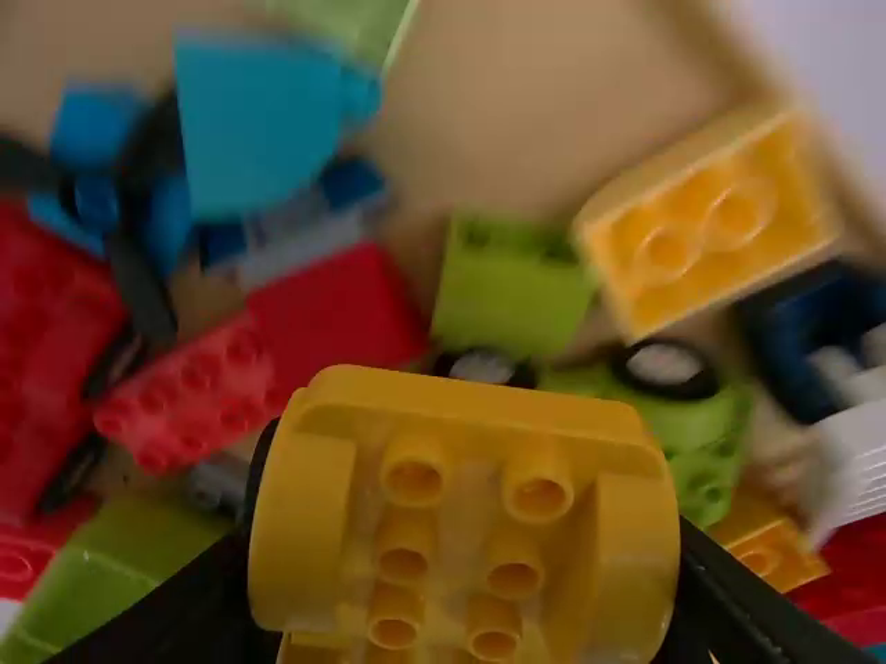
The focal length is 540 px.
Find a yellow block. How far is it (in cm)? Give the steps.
Position in the image: (445, 519)
Opposite edges: (255, 513), (678, 518)
Apparent size = √((678 - 255)² + (518 - 513)²) = 423 px
True size ≈ 5.1 cm
Depth = focal length · true size / apparent size = 540 · 5.1 / 423 = 6.5 cm
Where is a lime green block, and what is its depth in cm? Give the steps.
Position in the image: (515, 293)
Opposite edges: (442, 277), (589, 304)
Apparent size = √((589 - 442)² + (304 - 277)²) = 149 px
True size ≈ 3.4 cm
Depth = focal length · true size / apparent size = 540 · 3.4 / 149 = 12.3 cm
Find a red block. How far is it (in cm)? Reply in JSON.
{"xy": [211, 393], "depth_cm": 14.4}
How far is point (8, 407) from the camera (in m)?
0.14
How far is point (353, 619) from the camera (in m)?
0.07
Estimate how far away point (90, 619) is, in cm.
15.0
